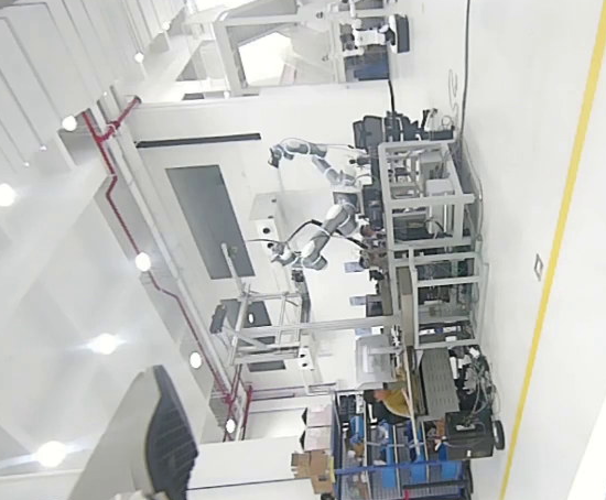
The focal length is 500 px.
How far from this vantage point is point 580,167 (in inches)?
80.90

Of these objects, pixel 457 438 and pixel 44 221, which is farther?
pixel 44 221

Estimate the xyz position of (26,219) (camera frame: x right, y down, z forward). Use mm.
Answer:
(-2658, -206, 5764)

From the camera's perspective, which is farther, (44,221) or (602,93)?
(44,221)

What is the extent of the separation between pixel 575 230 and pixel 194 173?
19.805 feet

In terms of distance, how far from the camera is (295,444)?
581.6 cm

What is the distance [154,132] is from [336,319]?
392.1 cm

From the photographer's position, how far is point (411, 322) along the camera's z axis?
14.425 ft

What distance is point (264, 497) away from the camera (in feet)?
18.557

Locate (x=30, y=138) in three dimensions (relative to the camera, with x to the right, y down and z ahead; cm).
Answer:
(-231.8, -90.1, 524.7)

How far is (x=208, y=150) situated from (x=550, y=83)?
5.494m

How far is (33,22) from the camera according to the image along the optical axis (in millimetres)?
5361

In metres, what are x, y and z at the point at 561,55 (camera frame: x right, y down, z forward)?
(1.198, -0.884, 2.229)

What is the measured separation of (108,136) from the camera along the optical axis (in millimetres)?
6839

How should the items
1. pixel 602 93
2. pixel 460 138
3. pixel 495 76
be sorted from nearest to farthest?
pixel 602 93, pixel 495 76, pixel 460 138

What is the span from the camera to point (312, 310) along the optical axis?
5210 mm

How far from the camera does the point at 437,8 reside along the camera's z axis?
4919 mm

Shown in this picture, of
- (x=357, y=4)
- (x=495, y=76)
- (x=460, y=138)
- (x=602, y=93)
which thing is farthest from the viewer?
(x=357, y=4)

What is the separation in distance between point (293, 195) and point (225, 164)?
101.5 centimetres

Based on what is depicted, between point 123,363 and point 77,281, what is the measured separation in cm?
121.6

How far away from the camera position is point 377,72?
6.960 meters

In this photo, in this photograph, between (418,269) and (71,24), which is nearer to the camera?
(418,269)

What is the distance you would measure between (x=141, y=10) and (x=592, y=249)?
20.068 feet
